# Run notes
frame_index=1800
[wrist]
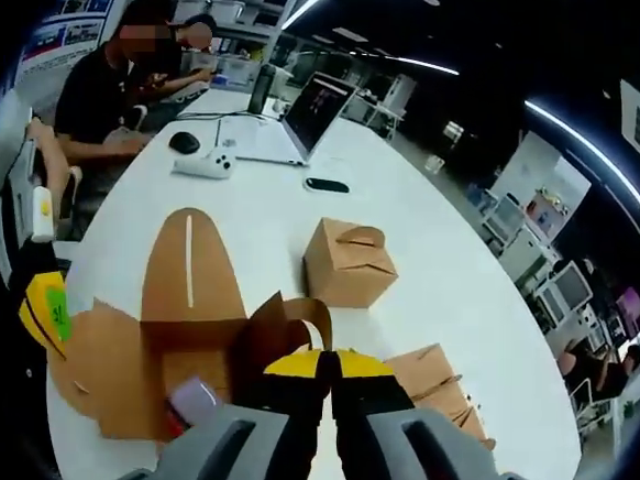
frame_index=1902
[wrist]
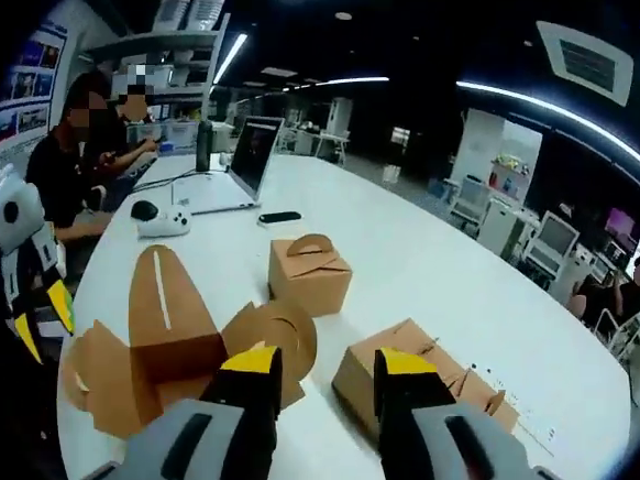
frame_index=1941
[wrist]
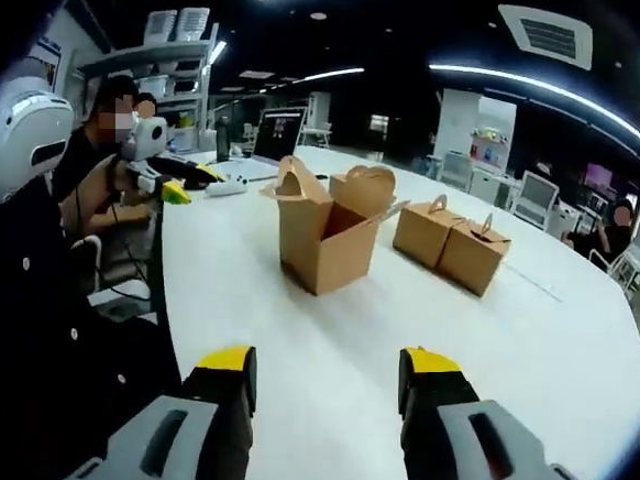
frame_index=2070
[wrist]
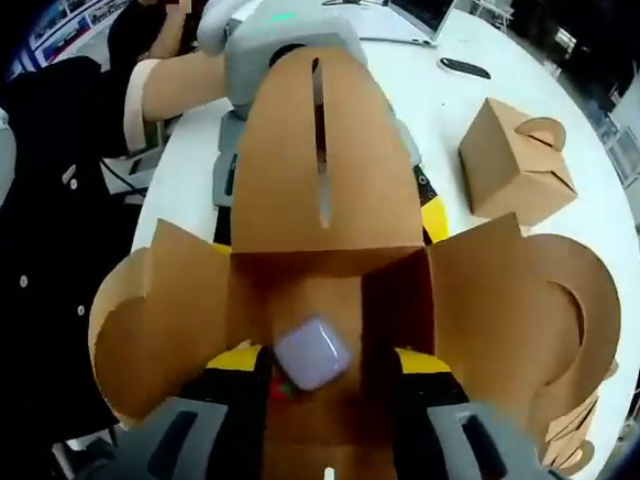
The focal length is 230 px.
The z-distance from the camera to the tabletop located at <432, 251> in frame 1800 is 54.7cm.
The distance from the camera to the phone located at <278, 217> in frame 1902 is 59.3cm.
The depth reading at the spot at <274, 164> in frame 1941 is 87.9cm.
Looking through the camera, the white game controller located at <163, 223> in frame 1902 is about 42.7cm away.
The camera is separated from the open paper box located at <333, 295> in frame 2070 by 17.7cm.
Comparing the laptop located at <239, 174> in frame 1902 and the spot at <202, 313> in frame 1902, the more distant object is the laptop located at <239, 174> in frame 1902.
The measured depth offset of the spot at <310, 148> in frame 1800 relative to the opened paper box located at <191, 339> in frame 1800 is 41.7cm.
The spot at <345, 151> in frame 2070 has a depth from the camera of 8.6cm.
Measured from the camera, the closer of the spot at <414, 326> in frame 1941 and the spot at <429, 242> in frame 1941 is the spot at <414, 326> in frame 1941.
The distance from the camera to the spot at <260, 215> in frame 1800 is 40.8cm.
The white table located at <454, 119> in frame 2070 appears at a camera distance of 24.1cm.
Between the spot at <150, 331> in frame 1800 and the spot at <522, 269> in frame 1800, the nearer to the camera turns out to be the spot at <150, 331> in frame 1800.
